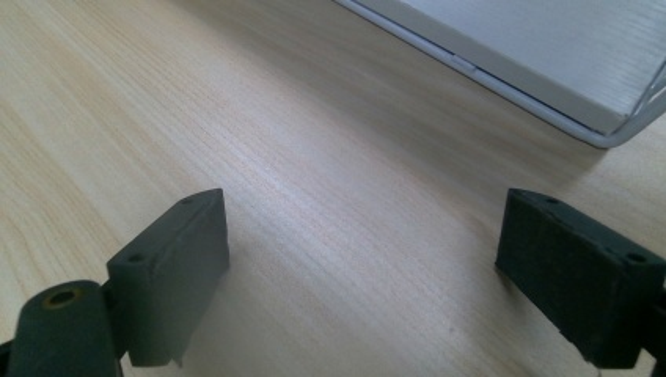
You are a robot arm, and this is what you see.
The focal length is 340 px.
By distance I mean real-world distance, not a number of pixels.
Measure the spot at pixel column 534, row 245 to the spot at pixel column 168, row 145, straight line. 0.115 m.
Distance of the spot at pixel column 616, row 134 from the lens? 0.110 m.
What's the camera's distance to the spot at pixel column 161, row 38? 0.147 m.
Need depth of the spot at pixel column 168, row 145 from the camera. 0.120 m.
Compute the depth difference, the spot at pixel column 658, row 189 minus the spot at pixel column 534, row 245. 0.037 m.
